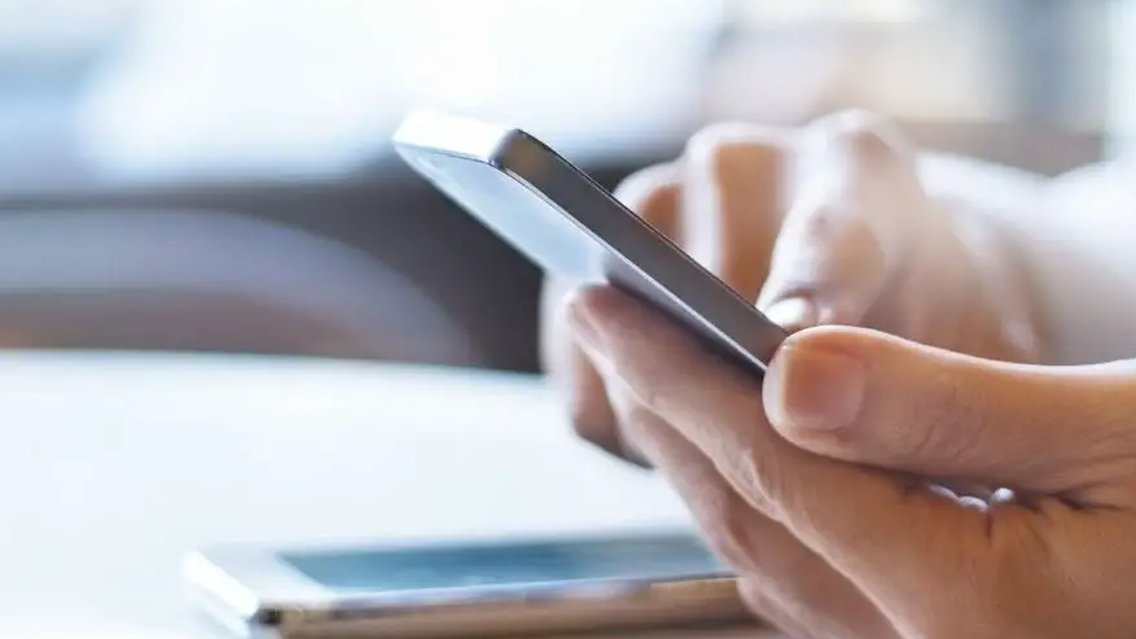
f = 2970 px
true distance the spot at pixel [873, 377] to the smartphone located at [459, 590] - 0.143 m
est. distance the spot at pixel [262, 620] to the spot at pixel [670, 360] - 0.117 m
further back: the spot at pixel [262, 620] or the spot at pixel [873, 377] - the spot at pixel [262, 620]
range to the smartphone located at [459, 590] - 0.652 m
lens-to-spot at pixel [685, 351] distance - 0.584 m
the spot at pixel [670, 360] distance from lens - 0.583 m
